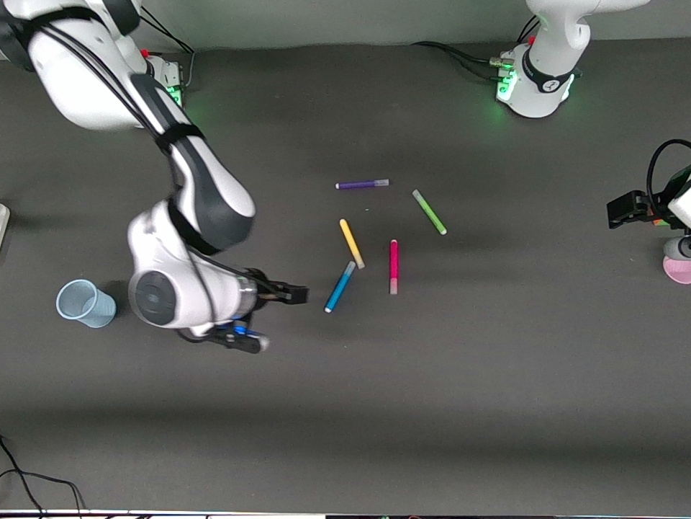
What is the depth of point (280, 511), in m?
0.934
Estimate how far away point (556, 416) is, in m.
0.969
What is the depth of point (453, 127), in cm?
122.4
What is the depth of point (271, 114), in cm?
125.5
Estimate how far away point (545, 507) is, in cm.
91.4
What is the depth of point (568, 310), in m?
1.046
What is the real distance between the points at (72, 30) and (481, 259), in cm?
89.4
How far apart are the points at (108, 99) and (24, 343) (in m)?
0.751
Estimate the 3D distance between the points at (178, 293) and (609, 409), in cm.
90.3
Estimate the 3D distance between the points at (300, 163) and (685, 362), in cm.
97.3
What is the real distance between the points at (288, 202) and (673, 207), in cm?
81.7
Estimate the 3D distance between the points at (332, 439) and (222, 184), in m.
0.620
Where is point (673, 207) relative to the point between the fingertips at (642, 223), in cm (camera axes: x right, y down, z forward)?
-8.9, -0.2, -18.4
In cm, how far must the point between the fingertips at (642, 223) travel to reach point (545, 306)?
38.5
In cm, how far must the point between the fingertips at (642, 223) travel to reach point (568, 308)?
38.8
